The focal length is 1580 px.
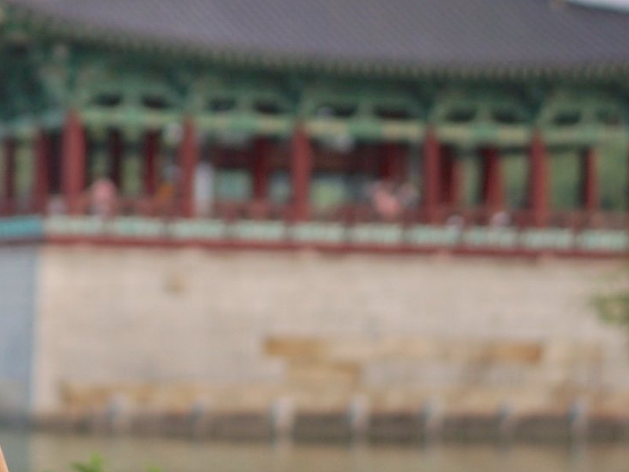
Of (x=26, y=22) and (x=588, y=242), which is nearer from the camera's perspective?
(x=26, y=22)

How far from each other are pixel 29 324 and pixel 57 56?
336 cm

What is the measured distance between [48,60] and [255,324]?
170 inches

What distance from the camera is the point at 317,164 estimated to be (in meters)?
23.2

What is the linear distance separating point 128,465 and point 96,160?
7660 mm

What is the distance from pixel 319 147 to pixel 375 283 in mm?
2814

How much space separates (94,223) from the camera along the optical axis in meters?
19.7

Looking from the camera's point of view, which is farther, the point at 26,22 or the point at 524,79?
the point at 524,79

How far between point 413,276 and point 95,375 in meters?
4.60

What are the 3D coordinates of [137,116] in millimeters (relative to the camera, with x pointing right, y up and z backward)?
(-2257, 1534, -20099)

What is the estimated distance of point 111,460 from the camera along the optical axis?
52.8ft

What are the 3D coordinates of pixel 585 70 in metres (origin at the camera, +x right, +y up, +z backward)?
(3.67, 2.26, -21.86)

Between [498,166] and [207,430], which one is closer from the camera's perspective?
[207,430]

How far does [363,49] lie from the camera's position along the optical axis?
21.5 metres

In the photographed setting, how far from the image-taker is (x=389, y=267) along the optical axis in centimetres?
2133

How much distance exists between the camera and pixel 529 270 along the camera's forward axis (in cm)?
2215

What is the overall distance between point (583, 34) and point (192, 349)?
25.0 feet

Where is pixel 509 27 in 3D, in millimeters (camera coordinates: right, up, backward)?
(2828, 3041, -23286)

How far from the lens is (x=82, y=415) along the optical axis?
1936 centimetres

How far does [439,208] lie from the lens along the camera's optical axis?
21547 mm

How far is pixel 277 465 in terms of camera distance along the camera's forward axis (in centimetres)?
1631
